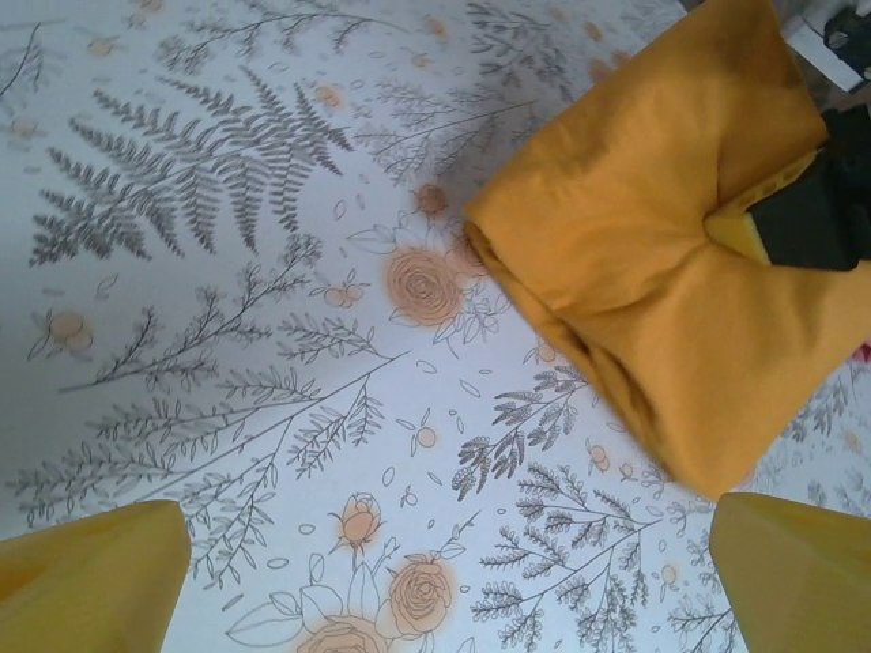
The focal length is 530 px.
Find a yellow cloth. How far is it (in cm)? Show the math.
Pixel: (705, 346)
Edges: (587, 94), (836, 365)
Apparent size = √((836 − 587)² + (365 − 94)²) = 368 px
Physical size ≈ 19.6 cm
Depth = focal length × physical size ÷ apparent size = 530 × 19.6 ÷ 368 = 28.2 cm
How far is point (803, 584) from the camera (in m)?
0.072
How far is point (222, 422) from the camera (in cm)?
20.6
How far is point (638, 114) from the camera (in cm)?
25.8
